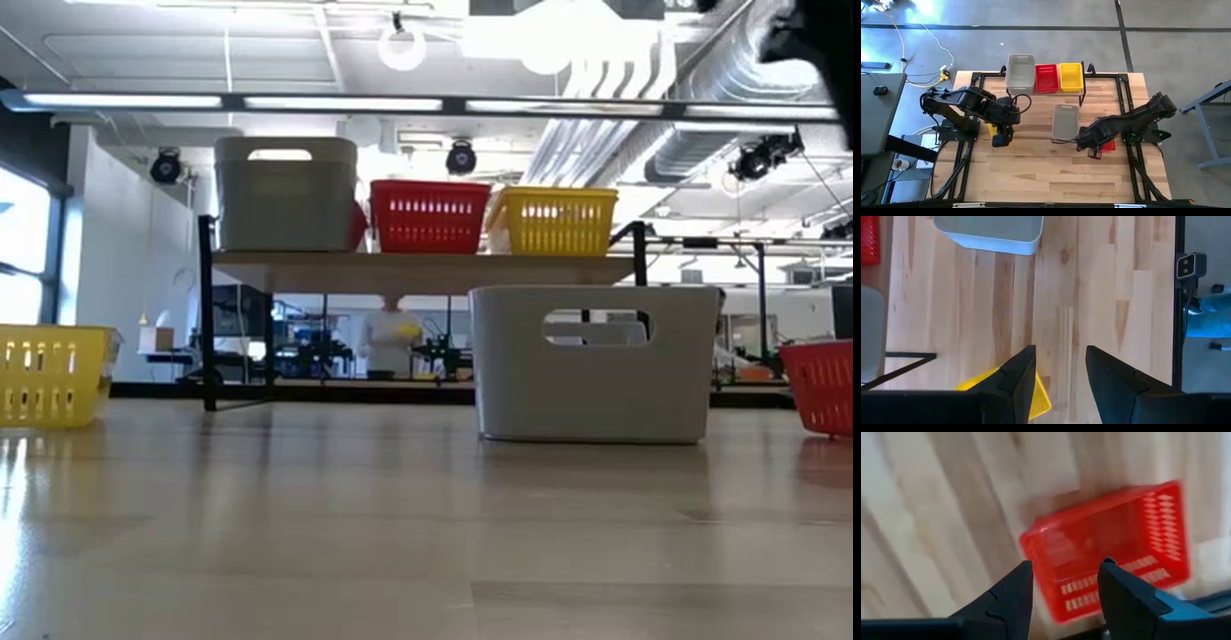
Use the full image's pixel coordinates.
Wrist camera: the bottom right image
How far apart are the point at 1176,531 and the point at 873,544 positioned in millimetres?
319

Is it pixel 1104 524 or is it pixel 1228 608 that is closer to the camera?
pixel 1104 524

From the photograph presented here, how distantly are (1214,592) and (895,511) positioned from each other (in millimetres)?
423

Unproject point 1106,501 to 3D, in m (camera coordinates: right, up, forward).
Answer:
(0.061, 0.035, 0.236)

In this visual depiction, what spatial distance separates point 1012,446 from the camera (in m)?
0.230

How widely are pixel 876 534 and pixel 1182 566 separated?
1.065ft

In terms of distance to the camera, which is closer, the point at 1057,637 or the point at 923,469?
the point at 923,469

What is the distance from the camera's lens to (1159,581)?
25.1 centimetres

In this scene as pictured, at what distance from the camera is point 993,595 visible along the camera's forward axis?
7.0 cm

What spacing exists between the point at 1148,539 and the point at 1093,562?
0.071m

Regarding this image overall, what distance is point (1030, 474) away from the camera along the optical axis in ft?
0.796

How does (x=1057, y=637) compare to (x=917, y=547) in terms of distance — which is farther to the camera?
(x=1057, y=637)

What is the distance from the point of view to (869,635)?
1.37 inches

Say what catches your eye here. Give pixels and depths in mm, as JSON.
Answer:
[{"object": "red basket", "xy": [1109, 546], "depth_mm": 285}]

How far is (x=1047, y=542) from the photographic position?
0.274 m

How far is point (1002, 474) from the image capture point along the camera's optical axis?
23.9 cm

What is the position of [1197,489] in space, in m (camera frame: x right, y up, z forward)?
(0.178, 0.055, 0.271)

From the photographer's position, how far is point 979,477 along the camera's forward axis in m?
0.238
